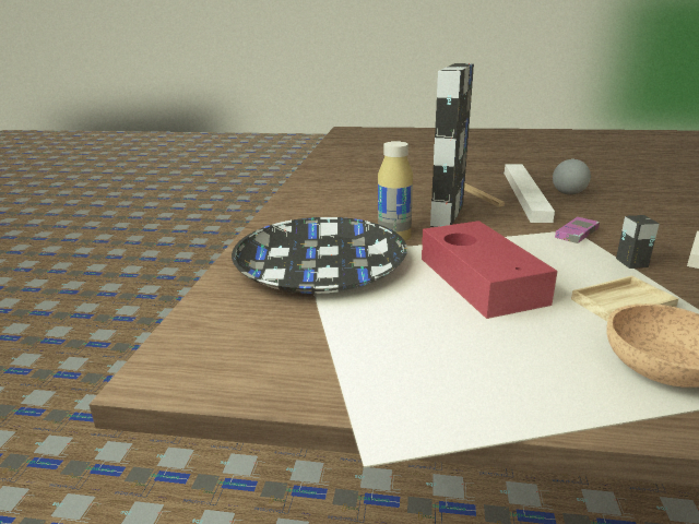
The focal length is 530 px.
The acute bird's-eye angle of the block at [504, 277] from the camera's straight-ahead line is 18 deg.
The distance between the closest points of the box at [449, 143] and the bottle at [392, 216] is 3.8 cm.
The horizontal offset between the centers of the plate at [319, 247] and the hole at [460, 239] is 16.3 cm.
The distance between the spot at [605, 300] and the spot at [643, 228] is 11.3 cm.
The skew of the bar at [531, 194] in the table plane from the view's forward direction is 7 deg.
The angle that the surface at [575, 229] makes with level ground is 1 deg.
